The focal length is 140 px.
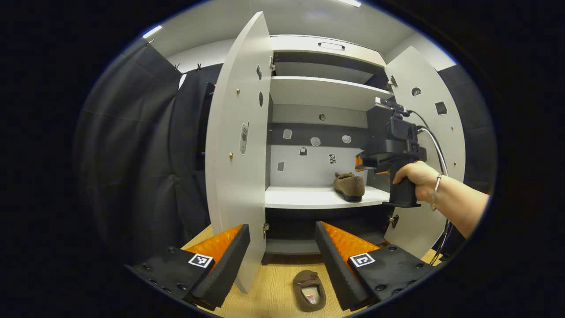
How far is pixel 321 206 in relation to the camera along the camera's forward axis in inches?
15.05

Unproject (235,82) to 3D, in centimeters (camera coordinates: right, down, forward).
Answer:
(-6.0, -11.7, 15.2)

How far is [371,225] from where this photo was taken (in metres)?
0.474

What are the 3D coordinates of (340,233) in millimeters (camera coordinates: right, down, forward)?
(55, 76, 106)

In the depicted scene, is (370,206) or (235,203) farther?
(370,206)

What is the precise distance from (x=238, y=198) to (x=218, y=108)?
136 mm

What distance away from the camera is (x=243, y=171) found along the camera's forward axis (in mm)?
209

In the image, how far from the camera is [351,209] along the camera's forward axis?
0.606m

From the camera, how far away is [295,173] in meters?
0.685

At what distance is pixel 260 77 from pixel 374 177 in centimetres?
65.9

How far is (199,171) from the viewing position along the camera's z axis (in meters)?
0.856

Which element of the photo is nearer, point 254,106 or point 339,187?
point 254,106

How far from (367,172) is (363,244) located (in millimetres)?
689

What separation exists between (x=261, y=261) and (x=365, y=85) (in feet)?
2.826

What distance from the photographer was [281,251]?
37.1 cm

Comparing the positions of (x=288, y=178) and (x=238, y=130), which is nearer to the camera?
(x=238, y=130)

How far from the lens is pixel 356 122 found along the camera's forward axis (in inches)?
25.58

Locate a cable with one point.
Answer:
[436, 144]
